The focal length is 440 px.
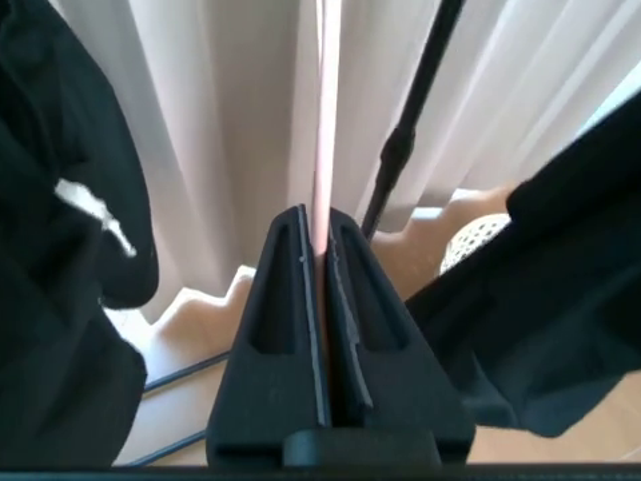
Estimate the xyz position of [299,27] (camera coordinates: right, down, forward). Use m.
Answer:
(-0.030, -0.298, 0.602)

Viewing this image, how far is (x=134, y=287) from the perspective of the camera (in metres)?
0.533

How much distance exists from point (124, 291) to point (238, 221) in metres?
0.510

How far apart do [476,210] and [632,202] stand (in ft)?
4.169

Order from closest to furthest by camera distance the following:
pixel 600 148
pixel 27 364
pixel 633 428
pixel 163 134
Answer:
pixel 27 364, pixel 600 148, pixel 163 134, pixel 633 428

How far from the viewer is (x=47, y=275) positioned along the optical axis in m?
0.265

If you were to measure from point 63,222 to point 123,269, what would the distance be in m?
0.160

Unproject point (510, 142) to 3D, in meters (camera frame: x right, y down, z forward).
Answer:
(0.518, -0.271, 1.238)

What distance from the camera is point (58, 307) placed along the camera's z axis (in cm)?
25.9

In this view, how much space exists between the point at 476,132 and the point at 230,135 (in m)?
0.639

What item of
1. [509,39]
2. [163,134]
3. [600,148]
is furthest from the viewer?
[509,39]

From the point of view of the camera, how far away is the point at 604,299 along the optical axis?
28.7 cm

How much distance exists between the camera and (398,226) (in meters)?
1.365

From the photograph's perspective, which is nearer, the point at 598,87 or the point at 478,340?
the point at 478,340

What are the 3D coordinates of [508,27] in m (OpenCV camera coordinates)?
(0.332, -0.381, 0.801)

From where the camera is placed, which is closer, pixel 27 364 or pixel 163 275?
pixel 27 364

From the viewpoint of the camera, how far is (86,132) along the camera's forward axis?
0.424m

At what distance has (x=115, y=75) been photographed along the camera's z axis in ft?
1.707

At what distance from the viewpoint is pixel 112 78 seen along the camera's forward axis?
522mm

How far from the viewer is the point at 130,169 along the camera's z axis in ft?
1.731

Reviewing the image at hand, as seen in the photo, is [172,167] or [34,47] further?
[172,167]

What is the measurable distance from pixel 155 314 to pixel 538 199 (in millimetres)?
1053

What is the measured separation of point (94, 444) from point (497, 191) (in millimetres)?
1442
